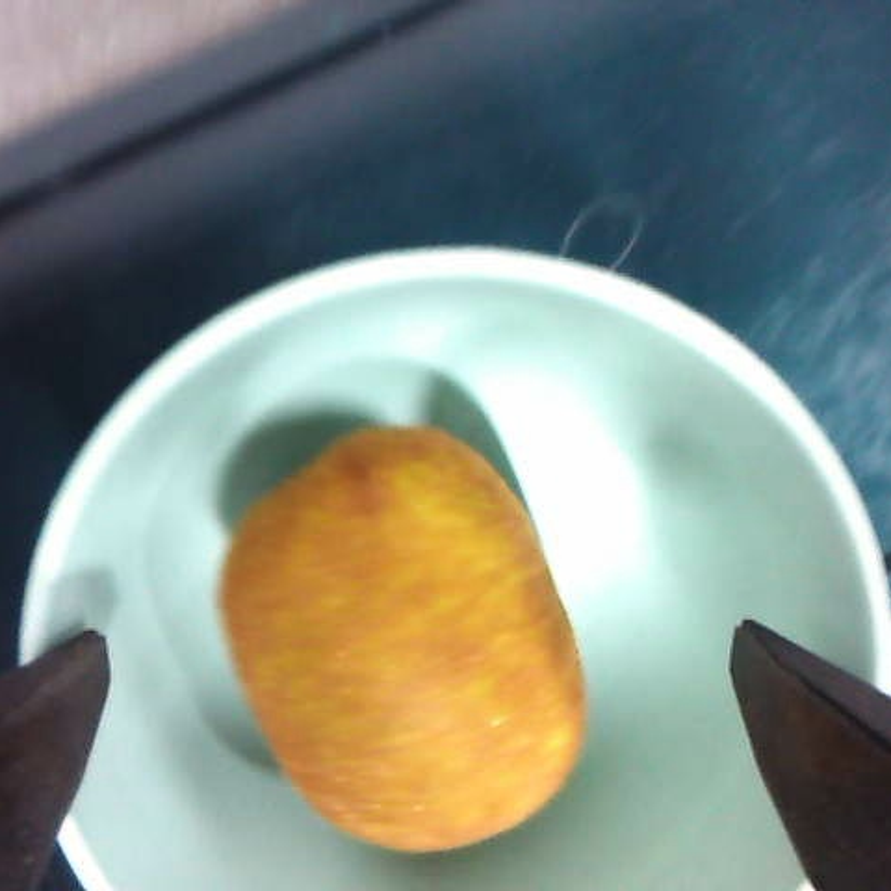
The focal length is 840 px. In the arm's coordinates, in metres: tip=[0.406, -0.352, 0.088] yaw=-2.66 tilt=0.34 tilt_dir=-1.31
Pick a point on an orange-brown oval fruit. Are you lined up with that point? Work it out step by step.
Orange-brown oval fruit: at (400, 632)
Spot straight below the gripper: (426, 634)
Error right in the picture ≈ -0.004 m
Error up in the picture ≈ 0.001 m
Picture right, in the arm's axes = (cos(yaw), sin(yaw)) = (cos(-2.66), sin(-2.66)) = (-0.886, -0.463)
Picture up, in the arm's axes = (-sin(yaw), cos(yaw)) = (0.463, -0.886)
Move = error right × picture right + error up × picture up = -0.004 × (-0.886, -0.463) + 0.001 × (0.463, -0.886) = (0.004, 0.001) m
New position = tip + move = (0.406, -0.352) + (0.004, 0.001) = (0.410, -0.351) m
Length of the move = √(0.004² + 0.001²) = 0.004 m
Lined up (within 0.02 m)? 0.004 < 0.02, so yes
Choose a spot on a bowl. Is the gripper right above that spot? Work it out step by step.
Bowl: at (697, 509)
Spot straight below the gripper: (426, 634)
Error right in the picture ≈ 0.057 m
Error up in the picture ≈ 0.016 m
Picture right, in the arm's axes = (cos(yaw), sin(yaw)) = (cos(-2.66), sin(-2.66)) = (-0.886, -0.463)
Picture up, in the arm's axes = (-sin(yaw), cos(yaw)) = (0.463, -0.886)
Move = error right × picture right + error up × picture up = 0.057 × (-0.886, -0.463) + 0.016 × (0.463, -0.886) = (-0.043, -0.041) m
New position = tip + move = (0.406, -0.352) + (-0.043, -0.041) = (0.363, -0.393) m
Length of the move = √((-0.043)² + (-0.041)²) = 0.059 m
Lined up (within 0.02 m)? 0.059 ≥ 0.02, so no
